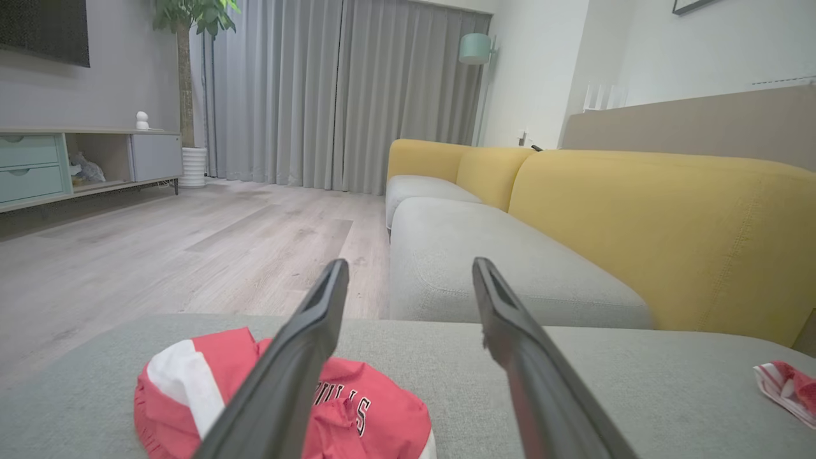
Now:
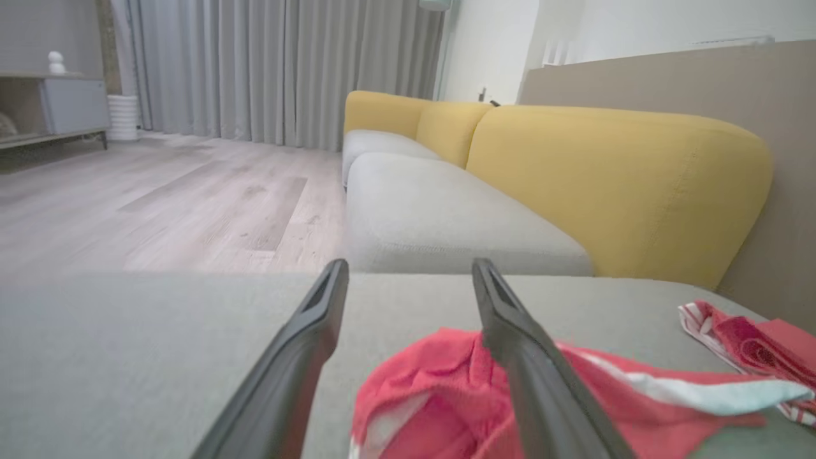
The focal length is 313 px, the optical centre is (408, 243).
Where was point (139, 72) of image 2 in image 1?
[209, 127]
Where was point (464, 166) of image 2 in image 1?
[506, 209]
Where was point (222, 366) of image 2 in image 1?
hidden
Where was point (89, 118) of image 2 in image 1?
[165, 168]
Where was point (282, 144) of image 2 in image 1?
[330, 189]
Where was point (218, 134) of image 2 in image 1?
[274, 180]
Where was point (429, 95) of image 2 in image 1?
[469, 142]
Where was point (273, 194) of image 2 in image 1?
[321, 236]
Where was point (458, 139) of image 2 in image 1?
[499, 183]
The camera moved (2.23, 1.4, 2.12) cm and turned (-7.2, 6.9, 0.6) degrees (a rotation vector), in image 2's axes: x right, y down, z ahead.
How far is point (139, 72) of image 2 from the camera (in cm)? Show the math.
Same point in image 1: (209, 127)
Lens distortion: too large to triangulate
Depth ≈ 279.9 cm
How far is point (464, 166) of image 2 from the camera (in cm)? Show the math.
Same point in image 1: (506, 209)
Lens distortion: small
Without the rotation = (506, 209) rotated by (7.2, -6.9, -0.6) degrees = (467, 169)
Disparity in x = 467 - 464 = 3 px, too small to triangulate
Depth ≈ 168.8 cm
